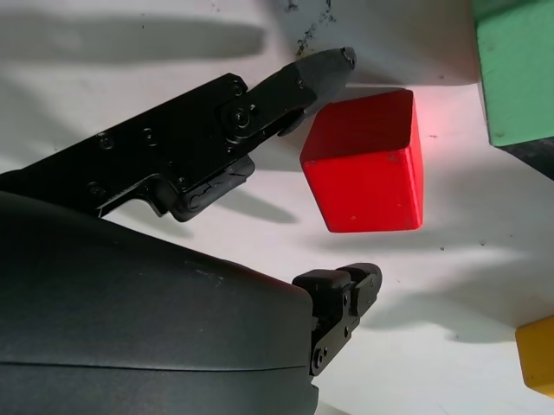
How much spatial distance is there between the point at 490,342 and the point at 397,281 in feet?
0.387

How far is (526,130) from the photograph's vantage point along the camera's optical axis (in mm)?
112

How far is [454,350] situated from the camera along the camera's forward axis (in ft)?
1.097

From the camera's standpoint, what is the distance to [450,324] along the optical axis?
0.301 m

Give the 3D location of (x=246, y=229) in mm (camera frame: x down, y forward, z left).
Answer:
(17, 277, 31)

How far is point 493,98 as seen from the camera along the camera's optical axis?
0.108 meters

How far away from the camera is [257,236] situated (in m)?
0.280

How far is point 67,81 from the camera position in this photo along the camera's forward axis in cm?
21.4

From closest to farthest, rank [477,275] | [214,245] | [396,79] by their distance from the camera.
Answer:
[396,79]
[477,275]
[214,245]

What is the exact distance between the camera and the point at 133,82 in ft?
0.661

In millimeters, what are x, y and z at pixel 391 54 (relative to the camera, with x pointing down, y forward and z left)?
(-69, 152, -48)

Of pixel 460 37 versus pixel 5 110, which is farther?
pixel 5 110

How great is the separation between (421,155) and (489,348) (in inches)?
9.39

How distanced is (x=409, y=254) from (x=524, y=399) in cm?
27.9

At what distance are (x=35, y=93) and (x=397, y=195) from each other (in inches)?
9.64

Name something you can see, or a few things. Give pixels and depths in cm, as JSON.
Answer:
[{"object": "red block", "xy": [368, 164], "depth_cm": 12.8}, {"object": "green block", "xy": [516, 69], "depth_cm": 10.0}]

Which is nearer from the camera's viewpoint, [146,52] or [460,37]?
[460,37]

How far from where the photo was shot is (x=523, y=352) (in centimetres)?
26.5
